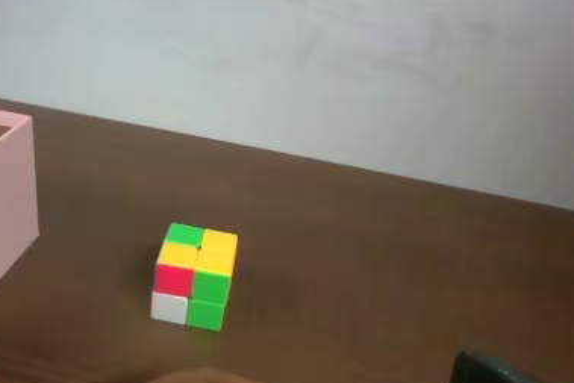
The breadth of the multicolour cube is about 49 mm.
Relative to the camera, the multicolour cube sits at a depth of 327 mm.
